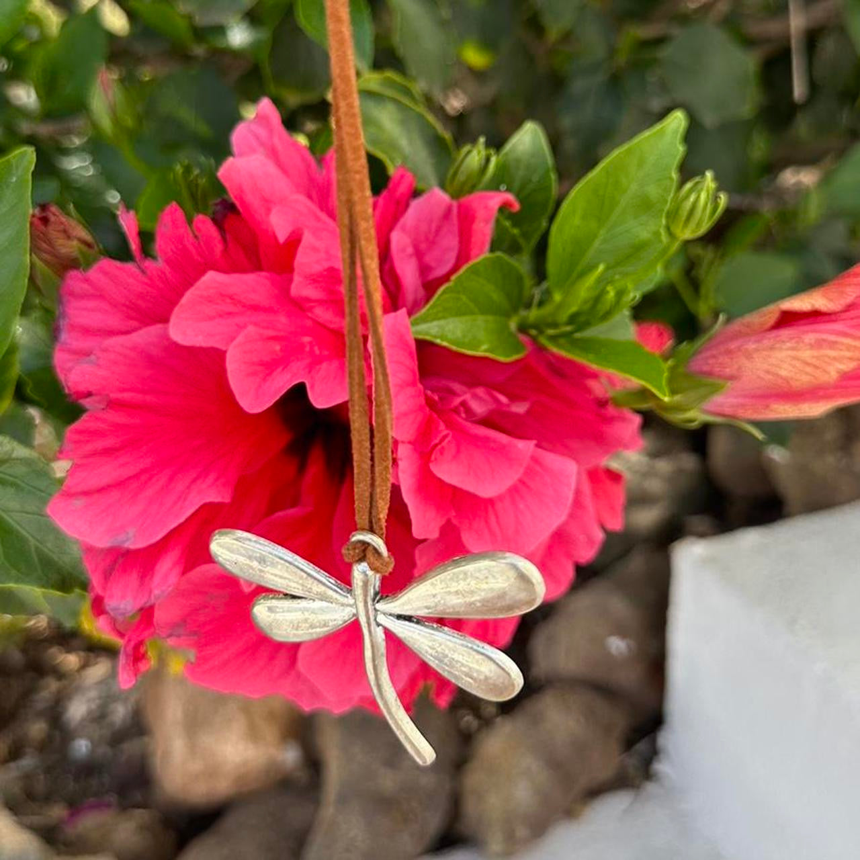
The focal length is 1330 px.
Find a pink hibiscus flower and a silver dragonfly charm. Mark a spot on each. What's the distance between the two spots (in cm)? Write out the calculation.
Pink hibiscus flower: pixel (277, 423), depth ≈ 26.2 cm
Silver dragonfly charm: pixel (393, 614), depth ≈ 23.7 cm
Difference in the image plane ≈ 4.1 cm
Depth difference = 26.2 − 23.7 = 2.5 cm
Total distance = √(difference in the image plane² + depth difference²) = √(4.1² + 2.5²) = 4.8 cm
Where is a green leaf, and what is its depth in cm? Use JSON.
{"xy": [617, 211], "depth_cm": 28.0}
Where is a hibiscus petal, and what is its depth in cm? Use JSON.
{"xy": [156, 441], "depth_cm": 24.6}
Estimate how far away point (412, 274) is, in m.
0.25
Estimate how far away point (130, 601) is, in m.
0.24
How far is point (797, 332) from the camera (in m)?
0.26
